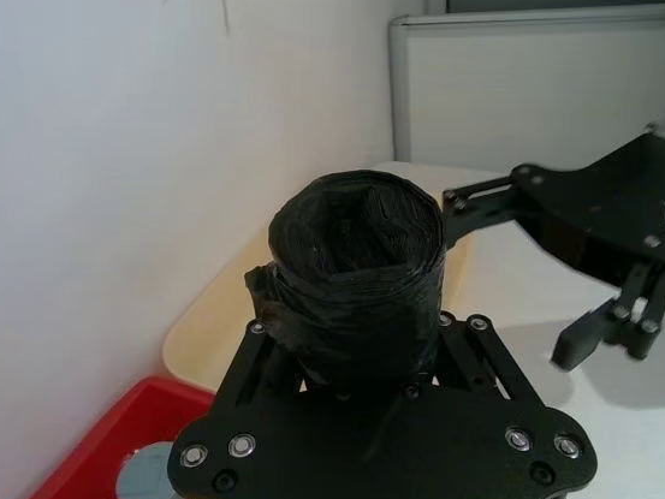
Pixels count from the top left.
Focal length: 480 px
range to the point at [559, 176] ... 0.232 metres
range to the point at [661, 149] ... 0.237 metres
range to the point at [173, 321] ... 0.486 metres
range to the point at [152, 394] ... 0.428 metres
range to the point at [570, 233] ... 0.210 metres
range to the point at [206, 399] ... 0.404 metres
